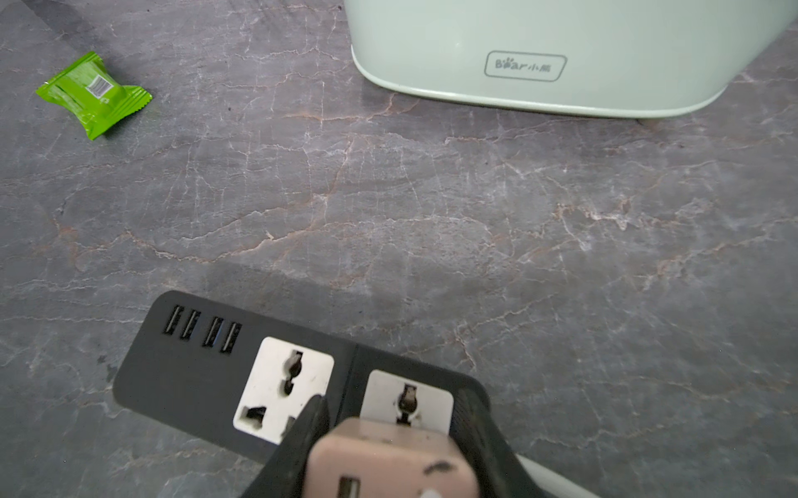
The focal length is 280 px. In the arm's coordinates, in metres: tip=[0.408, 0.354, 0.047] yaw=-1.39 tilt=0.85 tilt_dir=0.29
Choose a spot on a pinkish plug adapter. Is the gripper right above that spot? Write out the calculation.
Pinkish plug adapter: at (380, 460)
Going straight down, the gripper lands at: (393, 406)
Gap right in the image ≈ 0.001 m
Gap up in the image ≈ -0.007 m
Image right, in the arm's axes = (cos(yaw), sin(yaw)) = (cos(-1.39), sin(-1.39)) = (0.180, -0.984)
Image up, in the arm's axes = (-sin(yaw), cos(yaw)) = (0.984, 0.180)
Move = gap right · image right + gap up · image up = 0.001 · (0.180, -0.984) + (-0.007) · (0.984, 0.180) = (-0.007, -0.002) m
New position = tip + move = (0.408, 0.354) + (-0.007, -0.002) = (0.401, 0.352) m
Length of the move = √((-0.007)² + (-0.002)²) = 0.007 m
Lined up (within 0.02 m)? 0.007 < 0.02, so yes
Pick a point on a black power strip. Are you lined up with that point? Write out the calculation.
Black power strip: at (182, 371)
Going straight down, the gripper lands at: (393, 406)
Gap right in the image ≈ -0.094 m
Gap up in the image ≈ 0.010 m
Image right, in the arm's axes = (cos(yaw), sin(yaw)) = (cos(-1.39), sin(-1.39)) = (0.180, -0.984)
Image up, in the arm's axes = (-sin(yaw), cos(yaw)) = (0.984, 0.180)
Move = gap right · image right + gap up · image up = -0.094 · (0.180, -0.984) + 0.010 · (0.984, 0.180) = (-0.007, 0.094) m
New position = tip + move = (0.408, 0.354) + (-0.007, 0.094) = (0.401, 0.448) m
Length of the move = √((-0.007)² + 0.094²) = 0.094 m
Lined up (within 0.02 m)? 0.094 ≥ 0.02, so no
